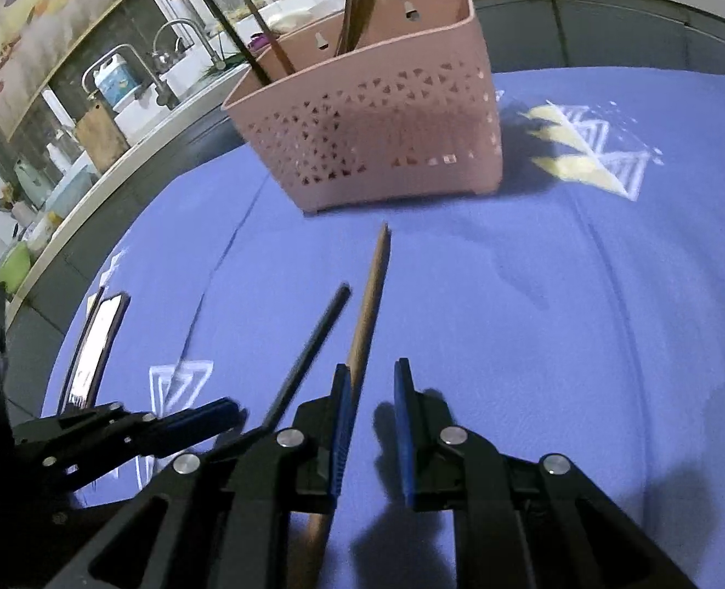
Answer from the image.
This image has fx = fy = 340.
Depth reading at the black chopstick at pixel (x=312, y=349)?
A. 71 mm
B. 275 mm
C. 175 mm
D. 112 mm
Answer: C
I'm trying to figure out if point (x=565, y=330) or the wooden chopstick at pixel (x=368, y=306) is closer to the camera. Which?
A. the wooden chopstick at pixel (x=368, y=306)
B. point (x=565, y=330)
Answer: B
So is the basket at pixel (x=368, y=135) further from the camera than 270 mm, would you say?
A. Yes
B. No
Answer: B
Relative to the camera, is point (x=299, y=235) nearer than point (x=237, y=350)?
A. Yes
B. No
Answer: B
